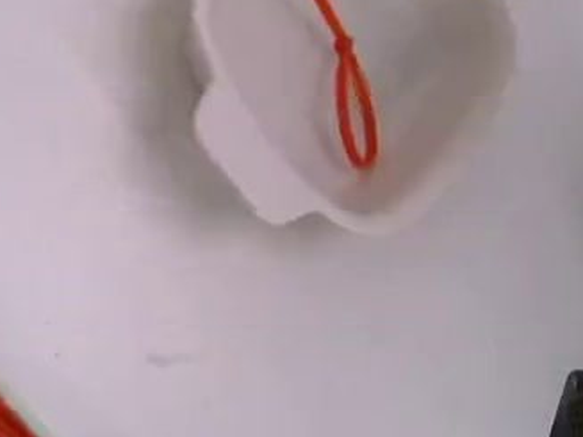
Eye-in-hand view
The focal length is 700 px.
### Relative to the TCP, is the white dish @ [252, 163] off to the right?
Yes.

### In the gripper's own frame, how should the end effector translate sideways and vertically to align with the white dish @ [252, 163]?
Right: 0.013 m and down: 0.043 m.

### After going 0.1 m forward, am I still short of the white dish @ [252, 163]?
Yes.

